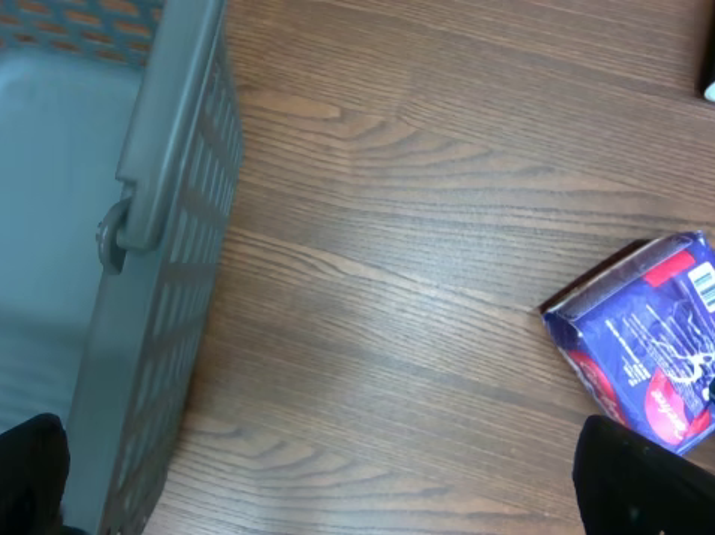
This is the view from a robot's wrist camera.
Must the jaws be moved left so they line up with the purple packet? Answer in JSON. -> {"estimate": false}
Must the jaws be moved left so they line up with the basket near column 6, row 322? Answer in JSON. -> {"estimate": true}
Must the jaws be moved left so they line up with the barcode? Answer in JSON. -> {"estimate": false}
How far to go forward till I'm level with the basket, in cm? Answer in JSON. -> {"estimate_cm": 28.0}
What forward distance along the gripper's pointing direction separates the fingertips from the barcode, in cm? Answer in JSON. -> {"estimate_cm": 22.5}
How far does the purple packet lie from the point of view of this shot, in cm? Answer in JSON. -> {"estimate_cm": 33.4}
